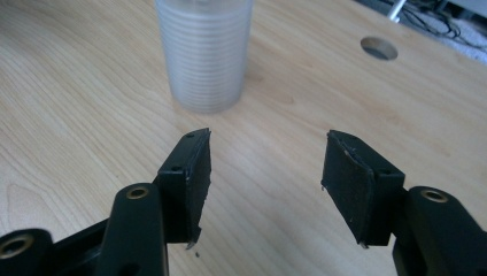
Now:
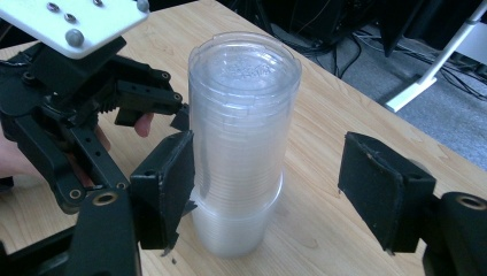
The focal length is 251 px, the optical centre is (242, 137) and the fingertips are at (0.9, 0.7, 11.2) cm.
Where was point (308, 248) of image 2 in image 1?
[285, 104]
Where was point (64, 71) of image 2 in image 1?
out of view
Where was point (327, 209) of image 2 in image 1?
[301, 75]
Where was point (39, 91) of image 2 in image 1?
out of view
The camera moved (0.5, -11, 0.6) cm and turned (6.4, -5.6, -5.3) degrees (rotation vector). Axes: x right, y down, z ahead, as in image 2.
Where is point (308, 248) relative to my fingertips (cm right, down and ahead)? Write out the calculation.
Match in image 1: (285, 104)
Lens distortion: small
With the camera's turn undone = (285, 104) rotated by (-6.4, 5.6, 5.3) degrees = (312, 137)
Shift in y = 137 - 248 = -111 px
Pixels from centre = 137 - 137 = 0 px
Depth = (focal length * move down - pixels from centre * move ahead) / shift = (251 * (-11) - 0 * 0.6) / (-111) = (-2761 - 0) / (-111) = -2761 / (-111) = 24.9 cm
Right of the camera ~ 6.6 cm
Down from the camera ~ 11.2 cm
From the fingertips = (right, down, depth) - fingertips = (6.6, 11.2, 24.9) - (0.9, 0.7, 11.2) = (5.7, 10.5, 13.7) cm
Between the fingers? no
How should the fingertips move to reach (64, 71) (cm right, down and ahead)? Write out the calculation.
Match in image 1: out of view, so can't triangulate
Estimated depth ~ 12.6 cm
Right of the camera ~ -9.1 cm
Down from the camera ~ -3.3 cm
From the fingertips = (right, down, depth) - fingertips = (-9.1, -3.3, 12.6) - (0.9, 0.7, 11.2) = (-10.0, -4.0, 1.4) cm
Between the fingers? no
